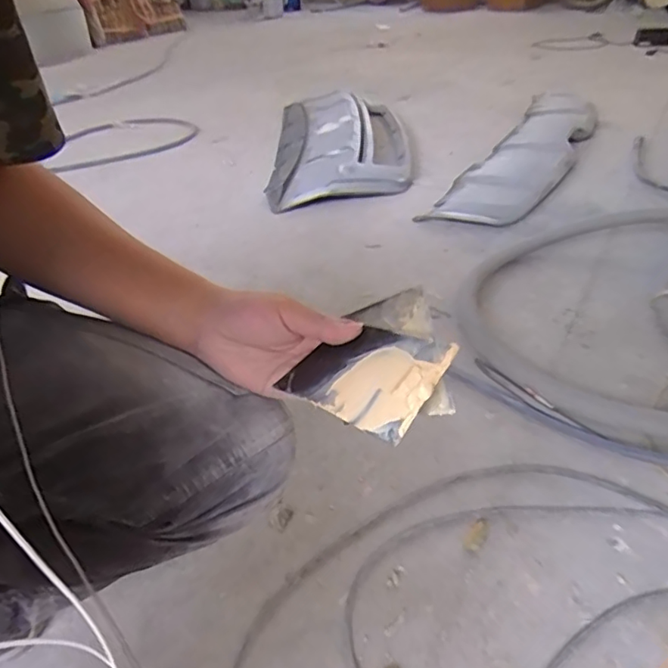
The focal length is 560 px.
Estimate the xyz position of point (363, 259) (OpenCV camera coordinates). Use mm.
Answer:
(60, -153, 1160)

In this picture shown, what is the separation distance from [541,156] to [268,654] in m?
1.28

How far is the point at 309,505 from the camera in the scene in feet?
2.18

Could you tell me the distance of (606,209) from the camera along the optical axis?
1267 mm

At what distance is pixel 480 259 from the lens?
44.93 inches

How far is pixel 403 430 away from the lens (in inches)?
13.20

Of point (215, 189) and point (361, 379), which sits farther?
point (215, 189)

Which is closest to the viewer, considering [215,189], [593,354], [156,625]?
[156,625]

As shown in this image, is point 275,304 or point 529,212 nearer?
point 275,304

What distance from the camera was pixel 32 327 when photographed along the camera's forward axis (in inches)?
16.97

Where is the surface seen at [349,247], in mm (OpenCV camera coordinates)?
(33, -182, 1197)

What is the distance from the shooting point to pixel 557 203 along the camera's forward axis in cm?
133.6

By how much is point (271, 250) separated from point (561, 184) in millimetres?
742

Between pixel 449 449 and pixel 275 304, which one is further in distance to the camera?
pixel 449 449

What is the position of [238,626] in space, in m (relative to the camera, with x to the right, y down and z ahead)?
(-0.095, 0.291, 0.555)

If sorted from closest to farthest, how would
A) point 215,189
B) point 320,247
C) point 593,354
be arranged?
point 593,354, point 320,247, point 215,189

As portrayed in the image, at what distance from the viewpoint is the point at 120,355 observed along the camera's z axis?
425 mm

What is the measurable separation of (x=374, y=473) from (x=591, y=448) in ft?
0.90

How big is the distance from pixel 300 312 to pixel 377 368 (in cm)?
7.7

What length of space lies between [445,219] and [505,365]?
19.84 inches

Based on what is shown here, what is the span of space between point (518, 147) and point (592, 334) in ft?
2.46

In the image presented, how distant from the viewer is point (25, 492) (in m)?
0.37

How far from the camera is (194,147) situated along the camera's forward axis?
1788 millimetres
